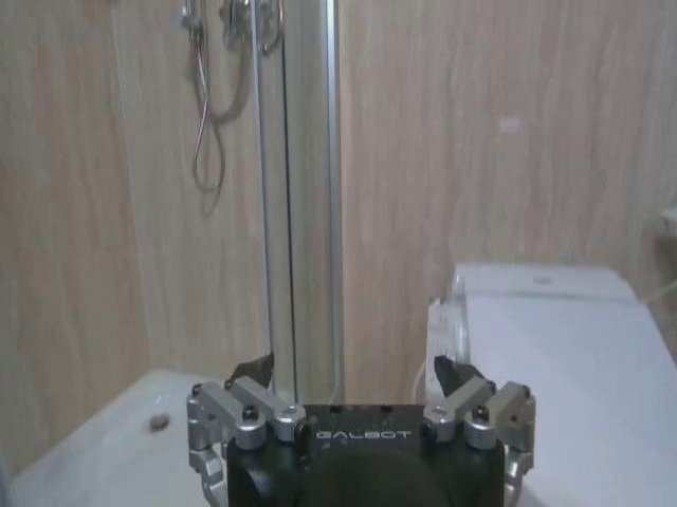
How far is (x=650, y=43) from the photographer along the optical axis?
0.91 metres

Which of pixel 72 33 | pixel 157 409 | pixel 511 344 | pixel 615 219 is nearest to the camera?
pixel 511 344

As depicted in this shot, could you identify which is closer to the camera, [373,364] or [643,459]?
[643,459]

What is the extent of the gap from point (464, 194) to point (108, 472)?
1262 millimetres

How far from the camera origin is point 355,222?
1.18 m

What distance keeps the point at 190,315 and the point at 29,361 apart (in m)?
0.48

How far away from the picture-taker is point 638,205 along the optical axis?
0.97 metres

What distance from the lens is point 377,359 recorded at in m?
1.22

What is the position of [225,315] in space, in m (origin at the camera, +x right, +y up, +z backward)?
(-0.453, -0.160, -1.322)

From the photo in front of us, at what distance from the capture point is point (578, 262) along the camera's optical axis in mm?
1038

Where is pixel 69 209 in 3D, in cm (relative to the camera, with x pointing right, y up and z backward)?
(-90.0, 12.4, -111.9)

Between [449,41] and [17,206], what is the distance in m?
1.31

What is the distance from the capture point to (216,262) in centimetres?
130.2

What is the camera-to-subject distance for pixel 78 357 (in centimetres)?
117.1

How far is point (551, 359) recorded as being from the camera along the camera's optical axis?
0.70m

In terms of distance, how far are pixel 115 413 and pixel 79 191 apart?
24.05 inches

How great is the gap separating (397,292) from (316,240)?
1.001ft

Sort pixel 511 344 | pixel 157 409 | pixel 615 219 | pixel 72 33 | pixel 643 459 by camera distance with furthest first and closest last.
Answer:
pixel 157 409 > pixel 72 33 > pixel 615 219 > pixel 511 344 > pixel 643 459

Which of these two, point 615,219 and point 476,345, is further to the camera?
point 615,219

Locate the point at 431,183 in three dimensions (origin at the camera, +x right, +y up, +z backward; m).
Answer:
(0.278, 0.183, -1.095)

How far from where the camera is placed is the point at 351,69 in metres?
1.09

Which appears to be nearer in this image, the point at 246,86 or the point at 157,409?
the point at 246,86

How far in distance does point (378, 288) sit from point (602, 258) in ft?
2.23
